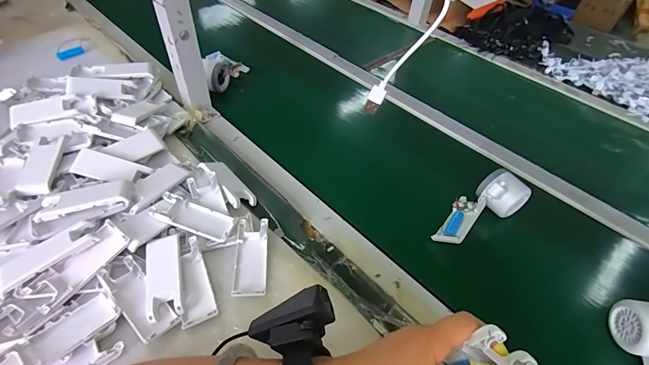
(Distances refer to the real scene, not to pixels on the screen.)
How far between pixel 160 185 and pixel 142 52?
547 millimetres

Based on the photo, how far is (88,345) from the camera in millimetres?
347

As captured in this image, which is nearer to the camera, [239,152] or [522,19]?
[239,152]

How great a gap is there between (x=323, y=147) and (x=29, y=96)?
1.866 feet

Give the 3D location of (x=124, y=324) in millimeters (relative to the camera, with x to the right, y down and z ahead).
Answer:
(-214, 153, 362)

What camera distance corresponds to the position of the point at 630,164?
2.114 ft

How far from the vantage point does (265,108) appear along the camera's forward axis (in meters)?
0.747

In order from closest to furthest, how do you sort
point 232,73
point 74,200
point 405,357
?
point 405,357 → point 74,200 → point 232,73

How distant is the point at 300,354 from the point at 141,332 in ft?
0.636

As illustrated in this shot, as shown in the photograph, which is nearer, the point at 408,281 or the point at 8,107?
the point at 408,281

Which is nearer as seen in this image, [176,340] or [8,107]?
[176,340]

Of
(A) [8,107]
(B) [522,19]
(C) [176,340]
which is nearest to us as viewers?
(C) [176,340]

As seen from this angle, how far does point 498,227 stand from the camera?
52.9cm

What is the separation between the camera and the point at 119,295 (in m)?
0.370

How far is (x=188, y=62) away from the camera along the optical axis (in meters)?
0.566

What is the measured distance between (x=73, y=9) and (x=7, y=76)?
1.067 ft

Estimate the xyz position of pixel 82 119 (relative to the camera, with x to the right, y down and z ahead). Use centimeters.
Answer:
(-38.1, -10.0, 53.2)

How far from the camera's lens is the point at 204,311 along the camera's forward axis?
0.377m

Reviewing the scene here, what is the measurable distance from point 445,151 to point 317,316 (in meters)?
0.679

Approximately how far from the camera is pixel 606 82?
0.760 meters

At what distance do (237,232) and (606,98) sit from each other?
2.775 feet

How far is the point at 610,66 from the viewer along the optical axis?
77.3cm

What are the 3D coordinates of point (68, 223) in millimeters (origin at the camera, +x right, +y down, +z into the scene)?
(-305, 49, 402)
